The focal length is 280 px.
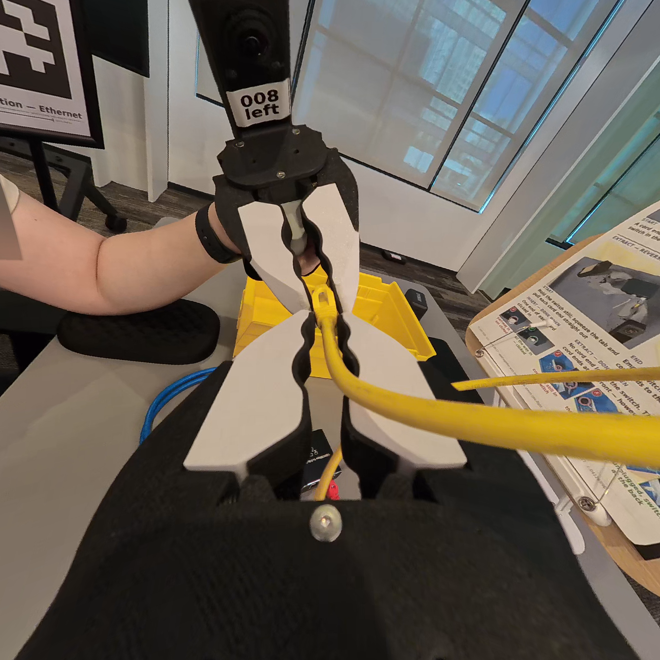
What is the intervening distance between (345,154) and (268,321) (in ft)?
8.790

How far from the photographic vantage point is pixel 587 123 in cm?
243.9

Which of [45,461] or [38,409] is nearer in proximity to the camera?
[45,461]

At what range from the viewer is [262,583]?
4.3 cm

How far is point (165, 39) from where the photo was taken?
1903 mm

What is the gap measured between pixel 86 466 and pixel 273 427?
1.002 feet

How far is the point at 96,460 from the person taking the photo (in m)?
0.268

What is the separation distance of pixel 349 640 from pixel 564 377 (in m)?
0.176

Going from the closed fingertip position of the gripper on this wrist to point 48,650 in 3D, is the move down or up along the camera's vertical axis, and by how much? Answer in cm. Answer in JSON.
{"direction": "down", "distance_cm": 5.3}

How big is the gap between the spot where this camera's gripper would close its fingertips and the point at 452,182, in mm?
3428

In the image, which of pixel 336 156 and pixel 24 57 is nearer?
pixel 336 156

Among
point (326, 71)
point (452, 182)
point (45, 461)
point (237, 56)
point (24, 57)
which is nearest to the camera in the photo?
point (237, 56)

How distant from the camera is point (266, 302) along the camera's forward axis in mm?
540

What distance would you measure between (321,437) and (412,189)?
3.087 metres

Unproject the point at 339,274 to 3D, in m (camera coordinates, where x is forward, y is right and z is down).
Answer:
(0.161, 0.006, -0.032)

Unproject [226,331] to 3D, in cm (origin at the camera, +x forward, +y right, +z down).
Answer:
(45.4, -16.9, 0.3)

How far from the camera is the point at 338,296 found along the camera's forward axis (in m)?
0.157

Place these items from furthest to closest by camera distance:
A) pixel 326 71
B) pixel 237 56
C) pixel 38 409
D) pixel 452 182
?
pixel 452 182 → pixel 326 71 → pixel 38 409 → pixel 237 56

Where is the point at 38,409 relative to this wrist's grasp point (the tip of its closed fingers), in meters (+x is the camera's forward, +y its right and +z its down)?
(0.138, -0.297, 0.088)

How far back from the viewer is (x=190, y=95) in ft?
7.060

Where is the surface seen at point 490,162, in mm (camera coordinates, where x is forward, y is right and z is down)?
(2842, 1646, -1723)

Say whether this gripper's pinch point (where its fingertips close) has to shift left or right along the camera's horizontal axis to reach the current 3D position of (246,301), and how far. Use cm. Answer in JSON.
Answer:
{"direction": "left", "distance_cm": 13.3}

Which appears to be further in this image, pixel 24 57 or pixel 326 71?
pixel 326 71

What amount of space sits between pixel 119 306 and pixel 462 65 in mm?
3251

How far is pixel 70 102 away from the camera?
631 millimetres

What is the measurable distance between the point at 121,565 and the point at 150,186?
277.6cm

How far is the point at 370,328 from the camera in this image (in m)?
0.113
